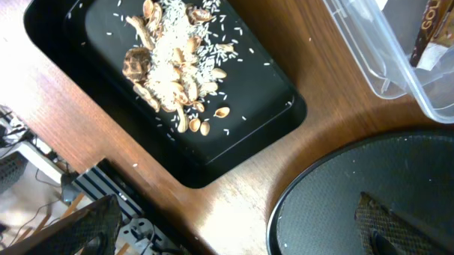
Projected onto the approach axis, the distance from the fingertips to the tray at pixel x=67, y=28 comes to 23.4 cm.
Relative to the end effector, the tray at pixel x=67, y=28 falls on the left.
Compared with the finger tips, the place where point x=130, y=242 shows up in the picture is lower.
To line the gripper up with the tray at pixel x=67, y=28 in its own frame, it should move 20.5 cm left and 4.6 cm up.
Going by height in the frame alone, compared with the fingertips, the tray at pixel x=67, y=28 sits higher.
